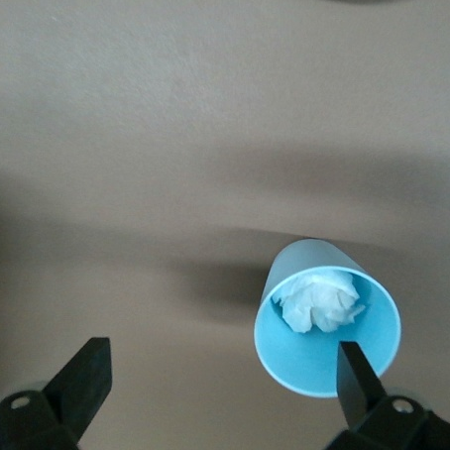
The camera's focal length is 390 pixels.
> What's the left-right separation from the fingertips to the blue cup at (x=299, y=360), in cm?
right by 4.1 centimeters
